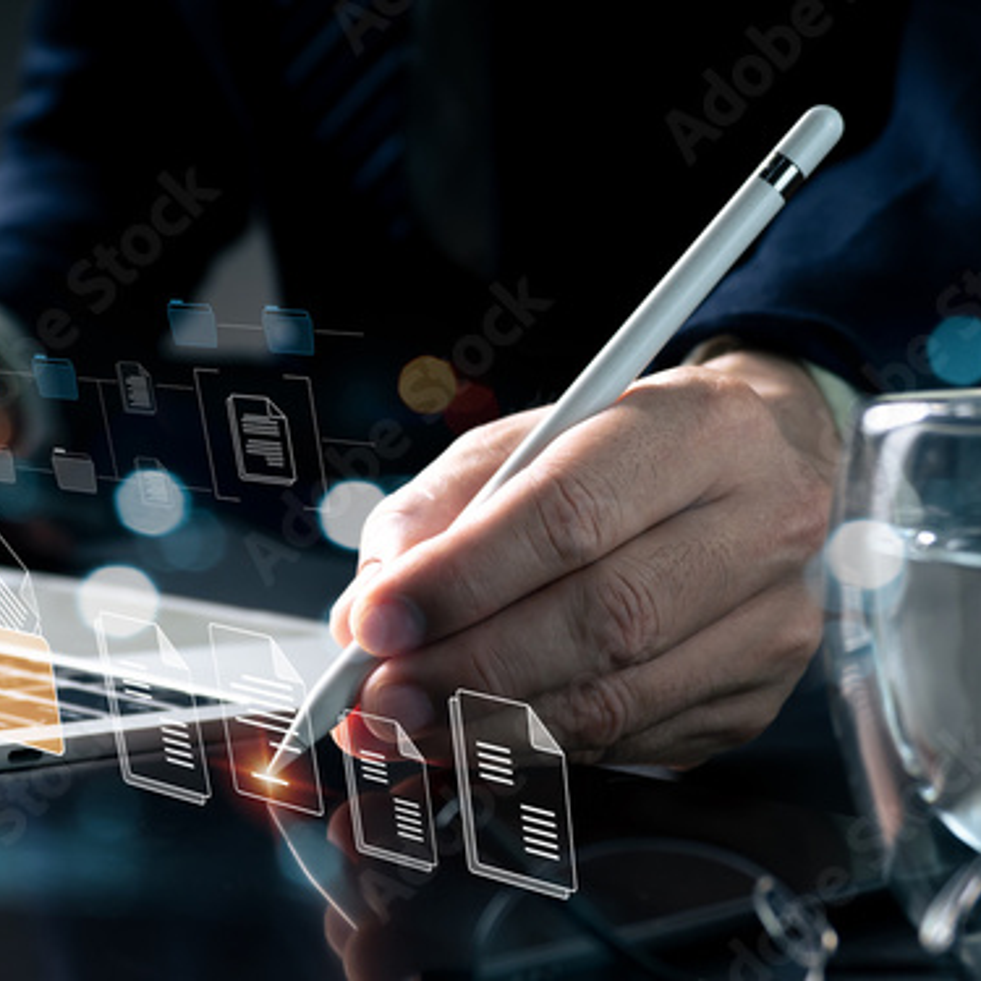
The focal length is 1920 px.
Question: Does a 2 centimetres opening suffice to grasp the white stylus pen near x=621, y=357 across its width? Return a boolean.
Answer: true

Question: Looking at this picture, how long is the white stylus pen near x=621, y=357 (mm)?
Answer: 163 millimetres

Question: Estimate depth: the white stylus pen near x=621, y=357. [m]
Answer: 0.37 metres

